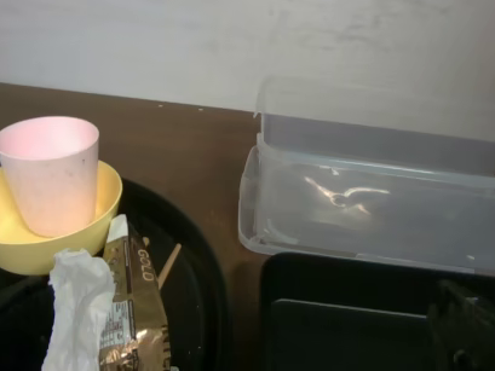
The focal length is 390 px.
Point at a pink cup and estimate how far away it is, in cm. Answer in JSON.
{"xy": [46, 144], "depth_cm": 33.2}
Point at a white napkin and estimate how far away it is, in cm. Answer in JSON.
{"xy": [81, 283], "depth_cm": 21.9}
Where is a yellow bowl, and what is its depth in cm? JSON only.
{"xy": [19, 250], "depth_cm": 26.4}
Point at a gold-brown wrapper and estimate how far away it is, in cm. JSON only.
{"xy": [136, 335], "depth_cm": 22.3}
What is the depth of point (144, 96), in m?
0.633
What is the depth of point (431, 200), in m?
0.307
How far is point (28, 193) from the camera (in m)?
0.294
